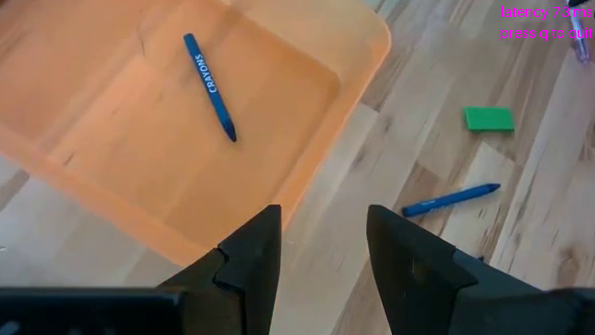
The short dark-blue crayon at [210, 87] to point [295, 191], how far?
97 millimeters.
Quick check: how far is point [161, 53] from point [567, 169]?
353 millimeters.
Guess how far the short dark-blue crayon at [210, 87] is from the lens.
245 millimeters.
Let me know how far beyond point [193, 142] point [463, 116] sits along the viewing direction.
46 millimeters.
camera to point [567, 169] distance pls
294 millimeters.
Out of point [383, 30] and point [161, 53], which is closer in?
Point [383, 30].
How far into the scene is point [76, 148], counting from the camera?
227 millimeters.
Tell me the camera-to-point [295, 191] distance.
242 millimeters.
